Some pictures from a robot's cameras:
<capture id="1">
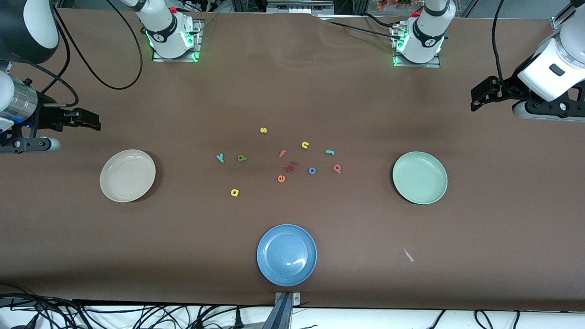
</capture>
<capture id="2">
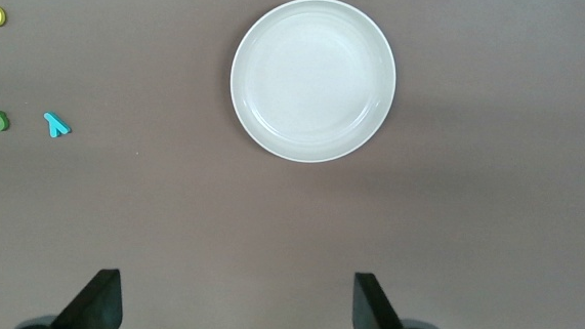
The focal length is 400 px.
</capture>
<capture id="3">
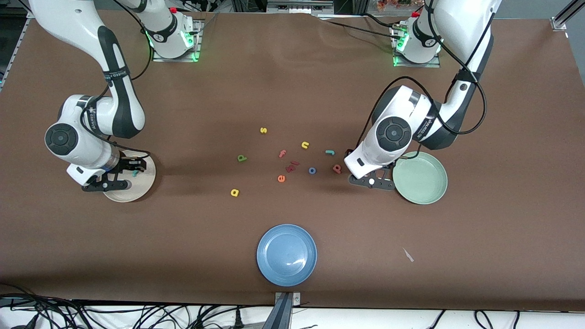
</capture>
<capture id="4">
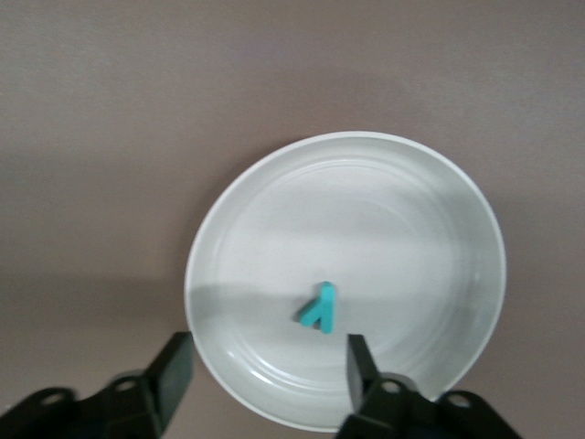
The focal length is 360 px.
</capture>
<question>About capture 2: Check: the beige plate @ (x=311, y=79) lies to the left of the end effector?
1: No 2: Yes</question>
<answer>1</answer>
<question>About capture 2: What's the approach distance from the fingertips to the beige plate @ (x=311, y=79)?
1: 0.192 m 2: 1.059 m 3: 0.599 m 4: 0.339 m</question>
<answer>4</answer>
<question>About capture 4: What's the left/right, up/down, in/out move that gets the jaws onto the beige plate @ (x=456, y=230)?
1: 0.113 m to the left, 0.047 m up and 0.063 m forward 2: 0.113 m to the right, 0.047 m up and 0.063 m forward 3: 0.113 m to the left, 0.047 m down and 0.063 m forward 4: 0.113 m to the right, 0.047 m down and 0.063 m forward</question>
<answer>2</answer>
